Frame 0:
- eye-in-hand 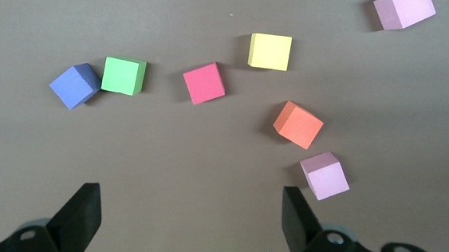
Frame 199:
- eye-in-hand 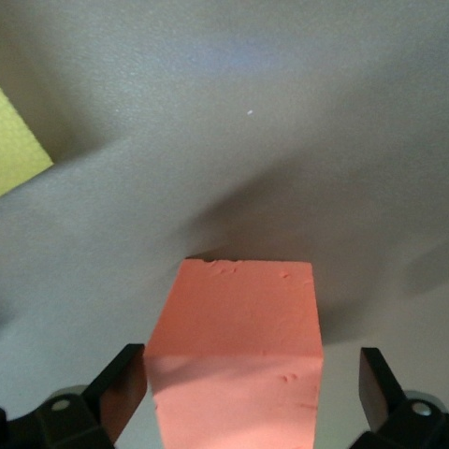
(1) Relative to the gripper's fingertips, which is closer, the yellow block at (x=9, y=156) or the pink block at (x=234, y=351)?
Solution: The pink block
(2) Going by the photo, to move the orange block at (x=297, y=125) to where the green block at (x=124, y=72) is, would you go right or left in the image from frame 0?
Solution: Left
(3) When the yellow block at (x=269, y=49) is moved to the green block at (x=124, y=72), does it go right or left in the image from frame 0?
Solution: Left
